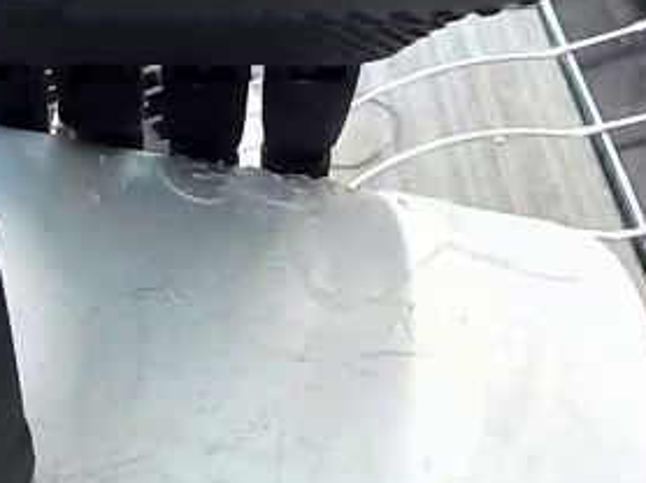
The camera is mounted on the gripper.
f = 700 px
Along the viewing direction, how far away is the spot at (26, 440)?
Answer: approx. 8.0cm
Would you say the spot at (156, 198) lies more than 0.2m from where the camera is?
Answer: no
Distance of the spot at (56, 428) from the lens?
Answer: approx. 9.6cm
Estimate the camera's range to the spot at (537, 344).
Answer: approx. 11.9cm
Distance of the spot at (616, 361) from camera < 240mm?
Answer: yes
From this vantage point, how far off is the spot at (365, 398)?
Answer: approx. 10.9cm
